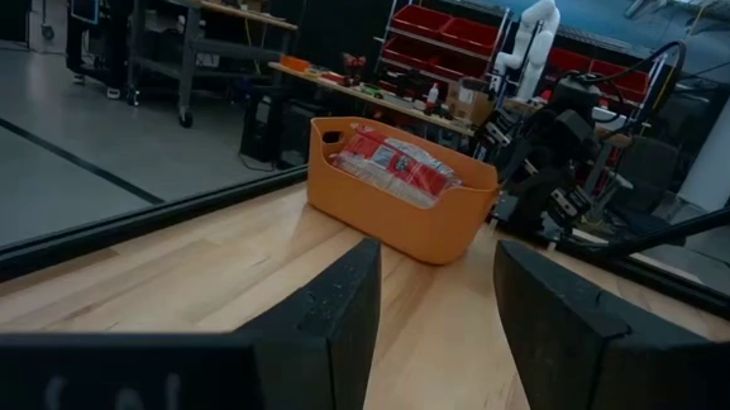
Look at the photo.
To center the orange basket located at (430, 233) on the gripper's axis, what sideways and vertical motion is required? right by 2 centimeters and down by 18 centimeters
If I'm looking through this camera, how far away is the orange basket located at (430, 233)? 52 centimeters
